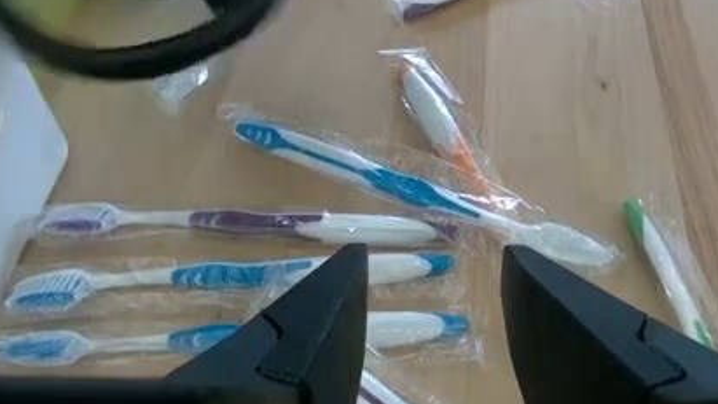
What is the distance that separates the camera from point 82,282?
0.24 meters

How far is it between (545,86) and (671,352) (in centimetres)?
25.9

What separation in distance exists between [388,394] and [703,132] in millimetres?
209

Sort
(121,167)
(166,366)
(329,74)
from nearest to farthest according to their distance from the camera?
1. (166,366)
2. (121,167)
3. (329,74)

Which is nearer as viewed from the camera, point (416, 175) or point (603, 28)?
point (416, 175)

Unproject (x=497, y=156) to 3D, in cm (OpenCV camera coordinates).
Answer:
(6.8, -2.3, 27.7)

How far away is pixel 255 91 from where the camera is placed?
30.9cm

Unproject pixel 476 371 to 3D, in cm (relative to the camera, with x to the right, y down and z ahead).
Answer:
(4.6, 6.5, 22.1)

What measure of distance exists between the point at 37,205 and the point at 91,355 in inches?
3.25

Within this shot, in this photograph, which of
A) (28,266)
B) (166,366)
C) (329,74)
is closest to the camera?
(166,366)

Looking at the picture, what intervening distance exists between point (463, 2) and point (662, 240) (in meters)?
0.18

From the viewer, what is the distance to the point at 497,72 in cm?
30.8

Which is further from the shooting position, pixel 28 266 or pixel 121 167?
pixel 121 167

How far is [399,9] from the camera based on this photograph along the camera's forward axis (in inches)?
13.39

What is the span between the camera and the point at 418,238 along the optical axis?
249 mm

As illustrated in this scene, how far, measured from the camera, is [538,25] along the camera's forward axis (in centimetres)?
32.8

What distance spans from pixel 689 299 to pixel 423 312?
108 mm

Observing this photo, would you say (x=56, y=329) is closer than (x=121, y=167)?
Yes

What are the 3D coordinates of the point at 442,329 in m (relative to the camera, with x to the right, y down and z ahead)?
(0.034, 0.050, 0.227)

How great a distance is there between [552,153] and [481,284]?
0.271ft

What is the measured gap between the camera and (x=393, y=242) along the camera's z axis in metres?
0.25

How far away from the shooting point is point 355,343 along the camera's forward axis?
8.9 cm

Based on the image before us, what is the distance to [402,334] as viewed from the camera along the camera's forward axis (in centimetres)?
22.6
